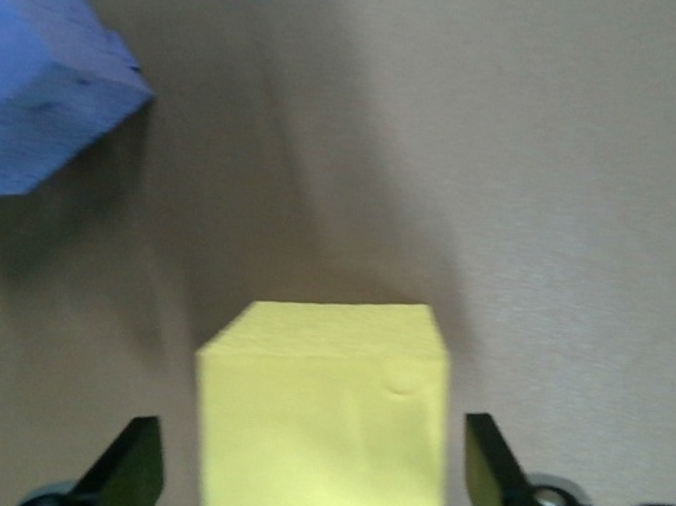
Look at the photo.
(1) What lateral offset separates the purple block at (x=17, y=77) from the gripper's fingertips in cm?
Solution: left: 7
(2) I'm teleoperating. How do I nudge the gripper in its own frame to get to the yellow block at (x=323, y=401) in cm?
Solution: right: 0, then up: 3, then back: 4
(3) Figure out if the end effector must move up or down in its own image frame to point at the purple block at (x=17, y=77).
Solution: up
